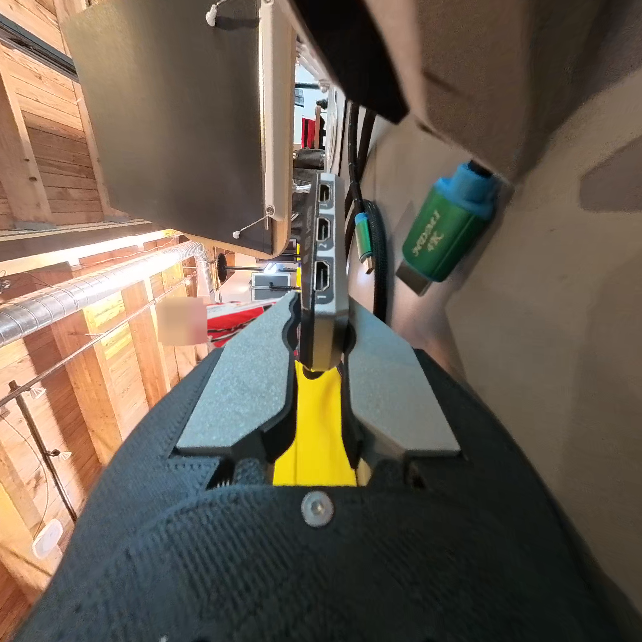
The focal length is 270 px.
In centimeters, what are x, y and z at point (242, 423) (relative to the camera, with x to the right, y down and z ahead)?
(-2.0, 2.6, 6.9)

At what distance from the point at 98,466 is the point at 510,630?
5154mm

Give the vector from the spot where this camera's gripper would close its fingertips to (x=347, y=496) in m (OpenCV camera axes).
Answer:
(0.006, 0.048, -0.101)

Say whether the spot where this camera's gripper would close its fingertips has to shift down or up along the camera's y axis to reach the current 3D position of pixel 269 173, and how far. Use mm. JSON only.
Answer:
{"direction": "up", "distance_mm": 163}

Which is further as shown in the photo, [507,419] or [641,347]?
[507,419]

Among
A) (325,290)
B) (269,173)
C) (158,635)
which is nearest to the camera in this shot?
(158,635)

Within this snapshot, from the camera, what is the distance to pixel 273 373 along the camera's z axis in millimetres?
84

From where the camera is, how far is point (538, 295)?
61 millimetres

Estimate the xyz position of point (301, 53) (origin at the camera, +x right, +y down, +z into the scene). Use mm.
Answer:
(-27, -364, 366)

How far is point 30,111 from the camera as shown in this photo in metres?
2.63

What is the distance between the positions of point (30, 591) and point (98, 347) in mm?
2428

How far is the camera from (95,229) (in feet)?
9.17

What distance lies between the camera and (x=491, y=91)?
3.7cm

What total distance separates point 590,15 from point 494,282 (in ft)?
0.17

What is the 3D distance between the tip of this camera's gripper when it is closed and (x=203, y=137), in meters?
0.36

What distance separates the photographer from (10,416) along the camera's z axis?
250.0cm

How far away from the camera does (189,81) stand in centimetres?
34.5

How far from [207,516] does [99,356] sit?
399.5cm

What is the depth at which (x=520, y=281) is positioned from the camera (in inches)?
2.59

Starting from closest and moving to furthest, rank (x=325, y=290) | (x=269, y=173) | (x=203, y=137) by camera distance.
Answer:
(x=325, y=290) → (x=269, y=173) → (x=203, y=137)

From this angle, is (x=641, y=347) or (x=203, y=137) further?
(x=203, y=137)

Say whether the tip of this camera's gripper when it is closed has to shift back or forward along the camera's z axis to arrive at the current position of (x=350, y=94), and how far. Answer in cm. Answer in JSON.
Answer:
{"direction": "back", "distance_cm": 7.8}

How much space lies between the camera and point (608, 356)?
0.05 metres

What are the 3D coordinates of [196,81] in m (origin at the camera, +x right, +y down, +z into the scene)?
(-0.157, -0.303, 0.340)

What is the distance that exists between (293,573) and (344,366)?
5.4 centimetres

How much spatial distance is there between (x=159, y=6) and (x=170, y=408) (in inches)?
19.62

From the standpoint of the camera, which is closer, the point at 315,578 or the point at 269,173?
the point at 315,578
